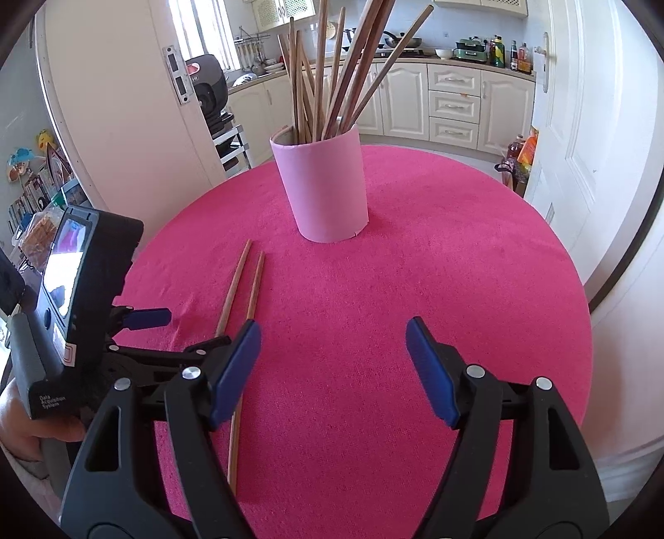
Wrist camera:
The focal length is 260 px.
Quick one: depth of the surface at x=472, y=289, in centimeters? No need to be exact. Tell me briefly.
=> 19 cm or so.
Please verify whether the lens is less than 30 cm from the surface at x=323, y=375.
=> yes
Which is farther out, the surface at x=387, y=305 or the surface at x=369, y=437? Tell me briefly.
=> The surface at x=387, y=305 is more distant.
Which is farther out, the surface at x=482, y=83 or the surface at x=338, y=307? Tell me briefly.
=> The surface at x=482, y=83 is the more distant one.
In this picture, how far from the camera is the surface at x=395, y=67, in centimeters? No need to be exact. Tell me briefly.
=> 151 cm or so.
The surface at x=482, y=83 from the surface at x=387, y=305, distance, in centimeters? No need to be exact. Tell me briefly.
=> Roughly 190 cm.
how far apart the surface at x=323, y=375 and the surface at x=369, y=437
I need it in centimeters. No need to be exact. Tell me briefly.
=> It's about 6 cm.
